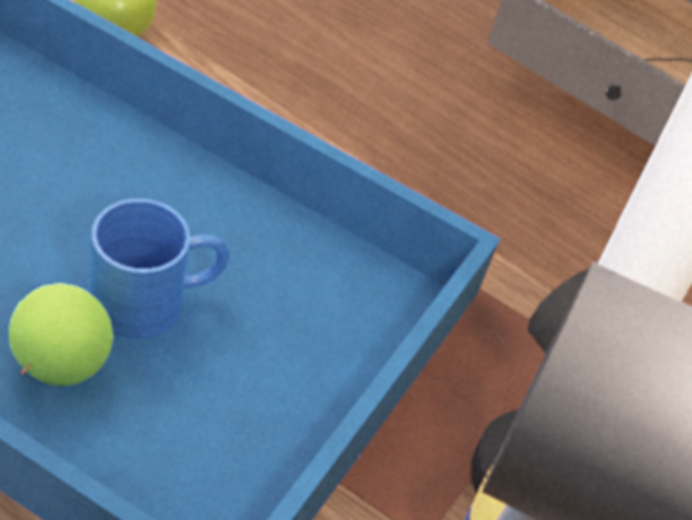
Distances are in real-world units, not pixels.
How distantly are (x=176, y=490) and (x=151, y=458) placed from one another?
0.110 ft

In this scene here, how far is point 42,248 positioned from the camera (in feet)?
3.51

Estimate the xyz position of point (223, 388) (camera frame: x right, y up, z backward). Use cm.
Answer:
(-9.8, -10.3, -101.0)

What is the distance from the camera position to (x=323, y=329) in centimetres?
106.7

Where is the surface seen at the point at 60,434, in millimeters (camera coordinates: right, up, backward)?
(-217, -133, -955)

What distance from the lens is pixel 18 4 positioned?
119.3 cm

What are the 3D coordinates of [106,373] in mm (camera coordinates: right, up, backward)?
(-190, -90, -999)

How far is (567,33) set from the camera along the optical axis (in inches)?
89.99

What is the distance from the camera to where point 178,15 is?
2545 mm

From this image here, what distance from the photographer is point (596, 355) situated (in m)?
0.34

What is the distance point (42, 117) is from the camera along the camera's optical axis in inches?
46.00

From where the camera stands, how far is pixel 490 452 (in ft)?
3.21

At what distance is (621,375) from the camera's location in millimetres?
334
